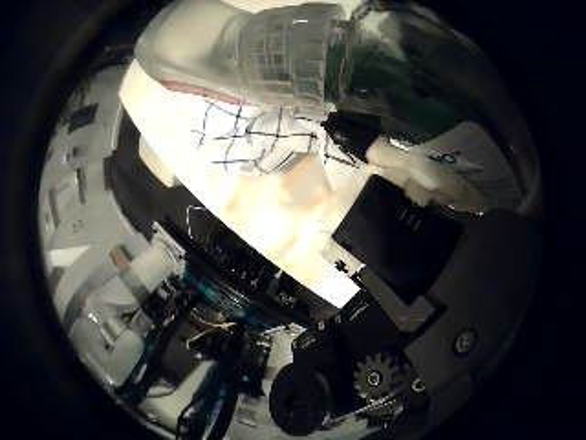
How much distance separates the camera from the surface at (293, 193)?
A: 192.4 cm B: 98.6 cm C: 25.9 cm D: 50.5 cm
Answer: C
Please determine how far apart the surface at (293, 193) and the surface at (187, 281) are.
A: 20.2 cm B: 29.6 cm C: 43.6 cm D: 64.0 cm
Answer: C
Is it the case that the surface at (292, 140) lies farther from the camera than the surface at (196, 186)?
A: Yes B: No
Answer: B
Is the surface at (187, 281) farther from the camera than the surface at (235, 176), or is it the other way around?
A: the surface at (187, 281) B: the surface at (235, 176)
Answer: A
